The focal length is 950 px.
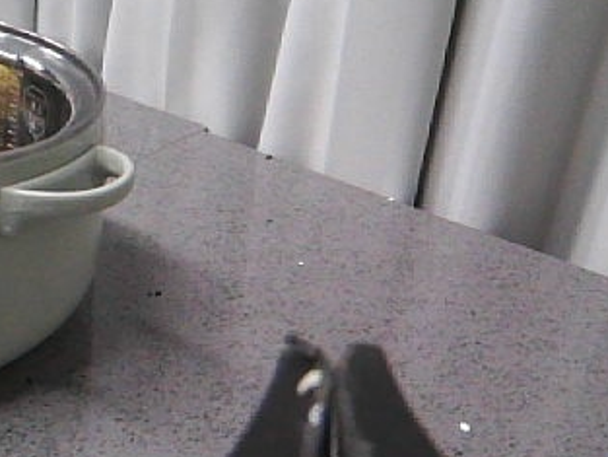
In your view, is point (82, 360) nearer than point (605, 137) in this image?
Yes

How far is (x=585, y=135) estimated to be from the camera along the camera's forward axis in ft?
2.46

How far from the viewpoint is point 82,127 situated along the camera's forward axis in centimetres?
48.1

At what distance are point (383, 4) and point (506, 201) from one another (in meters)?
0.19

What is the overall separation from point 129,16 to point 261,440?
81.2 cm

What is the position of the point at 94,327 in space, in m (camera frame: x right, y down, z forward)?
(-0.121, 0.057, 0.563)

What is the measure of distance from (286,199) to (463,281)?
158 mm

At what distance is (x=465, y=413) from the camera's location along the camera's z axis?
0.55m

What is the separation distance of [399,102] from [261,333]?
263mm

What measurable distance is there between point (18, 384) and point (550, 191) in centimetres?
45.5

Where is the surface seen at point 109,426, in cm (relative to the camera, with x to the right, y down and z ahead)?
(-9.7, 9.8, 49.1)

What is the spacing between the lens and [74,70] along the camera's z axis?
0.56 metres

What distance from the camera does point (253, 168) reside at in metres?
0.80

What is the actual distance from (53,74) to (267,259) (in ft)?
0.65

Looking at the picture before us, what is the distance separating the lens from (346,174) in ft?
2.64

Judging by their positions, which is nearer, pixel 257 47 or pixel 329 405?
pixel 329 405

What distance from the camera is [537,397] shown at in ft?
1.89

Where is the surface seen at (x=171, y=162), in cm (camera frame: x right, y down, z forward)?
(-10.8, -5.4, 77.9)

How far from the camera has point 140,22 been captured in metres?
0.85

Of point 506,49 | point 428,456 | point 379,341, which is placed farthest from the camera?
point 506,49

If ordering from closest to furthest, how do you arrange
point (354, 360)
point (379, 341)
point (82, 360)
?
point (354, 360) < point (82, 360) < point (379, 341)

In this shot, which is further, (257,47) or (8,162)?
(257,47)

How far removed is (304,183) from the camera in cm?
78.9
